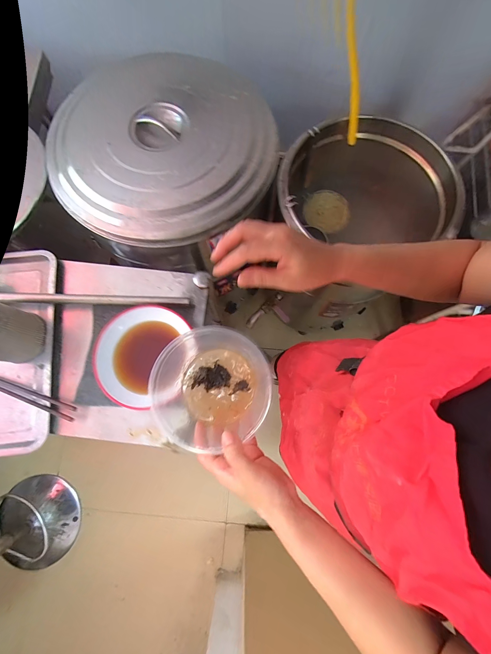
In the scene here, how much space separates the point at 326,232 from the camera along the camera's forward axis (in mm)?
872

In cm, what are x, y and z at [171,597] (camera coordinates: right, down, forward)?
(-31.6, 115.6, 115.0)

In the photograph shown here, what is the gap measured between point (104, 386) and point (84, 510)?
111.6 centimetres

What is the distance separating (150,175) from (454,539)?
2.295 ft

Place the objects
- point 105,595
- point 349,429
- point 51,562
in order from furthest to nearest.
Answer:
point 51,562 → point 105,595 → point 349,429

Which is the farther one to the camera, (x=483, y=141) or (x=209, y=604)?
(x=209, y=604)

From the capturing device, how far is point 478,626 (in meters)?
0.166

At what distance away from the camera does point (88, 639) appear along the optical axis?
3.628 ft

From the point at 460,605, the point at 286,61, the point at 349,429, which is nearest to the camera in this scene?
the point at 460,605

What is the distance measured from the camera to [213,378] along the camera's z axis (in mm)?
380

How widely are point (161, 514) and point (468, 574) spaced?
1.348 m

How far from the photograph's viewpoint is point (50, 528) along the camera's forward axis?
1.130m

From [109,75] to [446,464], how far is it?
37.78 inches

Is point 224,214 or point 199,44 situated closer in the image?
point 224,214

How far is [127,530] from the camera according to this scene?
117.8 cm

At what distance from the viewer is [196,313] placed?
1.962ft

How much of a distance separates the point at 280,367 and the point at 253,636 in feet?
2.171

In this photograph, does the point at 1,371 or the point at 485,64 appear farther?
the point at 485,64

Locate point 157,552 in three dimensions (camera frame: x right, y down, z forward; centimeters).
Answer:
(-39.2, 100.4, 120.1)

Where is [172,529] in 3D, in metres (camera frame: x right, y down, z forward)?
(-0.334, 0.921, 1.226)

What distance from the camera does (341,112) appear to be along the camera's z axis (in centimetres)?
101.8

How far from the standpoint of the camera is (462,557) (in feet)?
0.597

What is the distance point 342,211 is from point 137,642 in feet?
5.923
